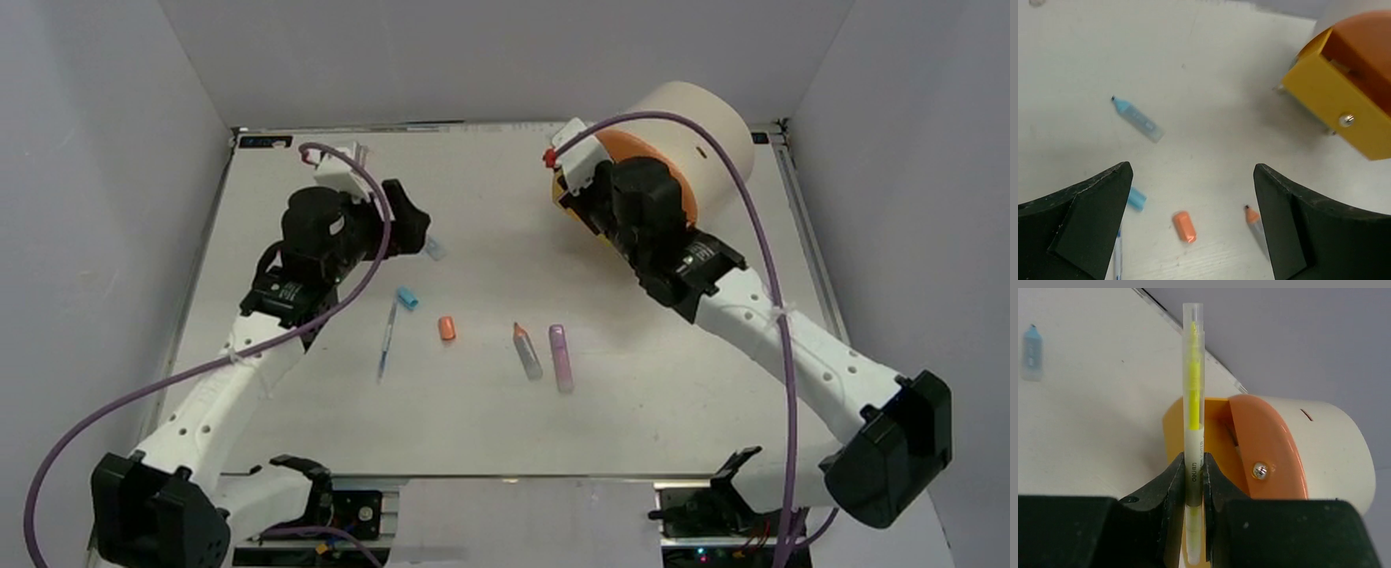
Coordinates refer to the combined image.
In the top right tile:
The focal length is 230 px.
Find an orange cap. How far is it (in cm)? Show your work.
Position in the image: (1185, 226)
Edges: (1178, 211), (1190, 242)
Apparent span = √((1190 - 1178)² + (242 - 211)²) = 33 px
Physical span ≈ 4.8 cm
Depth = focal length · physical span / apparent span = 230 · 4.8 / 33 = 33.5 cm
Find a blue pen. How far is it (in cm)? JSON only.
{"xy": [1118, 256], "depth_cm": 31.4}
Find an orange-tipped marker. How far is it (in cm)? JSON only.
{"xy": [1253, 217], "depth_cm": 39.0}
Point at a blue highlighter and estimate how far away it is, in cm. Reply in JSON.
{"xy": [1137, 119], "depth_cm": 37.0}
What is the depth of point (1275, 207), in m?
0.108
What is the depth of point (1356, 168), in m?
0.525
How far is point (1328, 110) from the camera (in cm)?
36.6
